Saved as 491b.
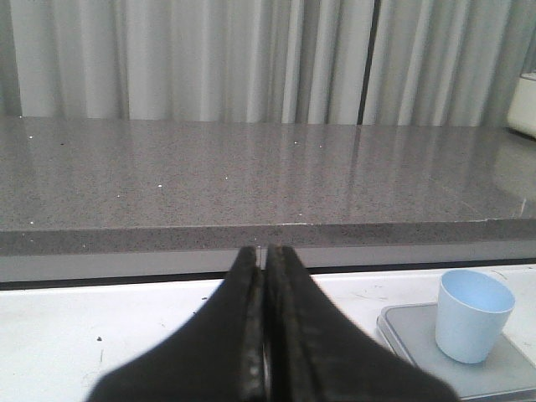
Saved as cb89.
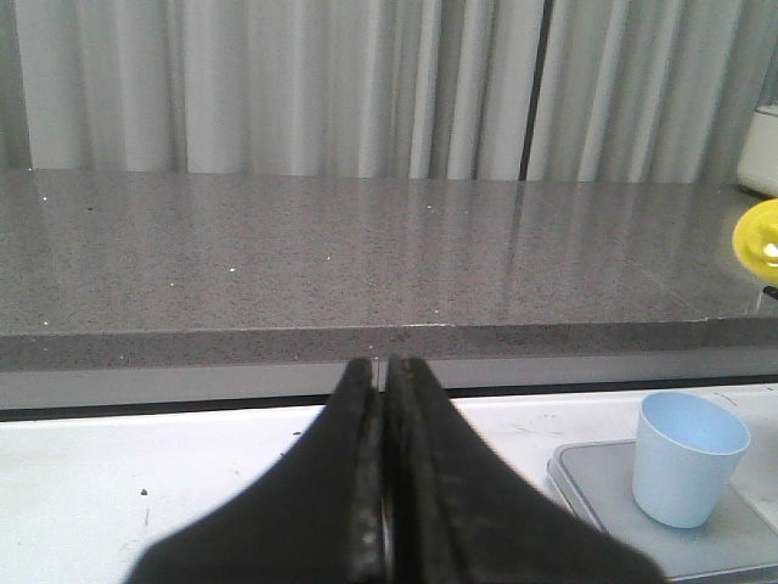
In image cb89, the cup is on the right.
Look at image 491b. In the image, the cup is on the right.
